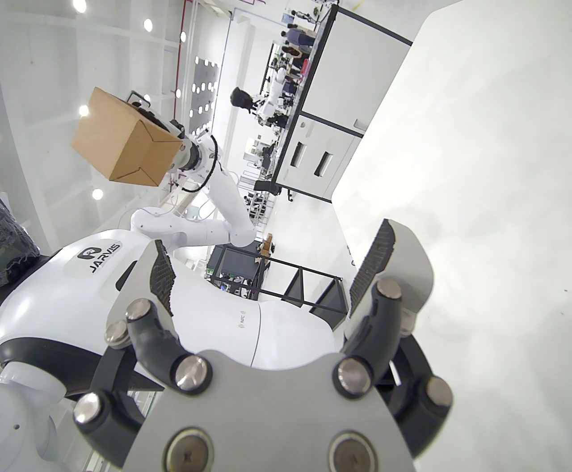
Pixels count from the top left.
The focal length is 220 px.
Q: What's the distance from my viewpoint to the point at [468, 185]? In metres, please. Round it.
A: Somewhere near 0.3 meters.
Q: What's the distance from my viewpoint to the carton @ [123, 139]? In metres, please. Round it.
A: Somewhere near 0.2 meters.
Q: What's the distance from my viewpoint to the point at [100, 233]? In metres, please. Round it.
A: Somewhere near 0.4 meters.
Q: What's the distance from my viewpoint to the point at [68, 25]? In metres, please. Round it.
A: Somewhere near 2.8 meters.
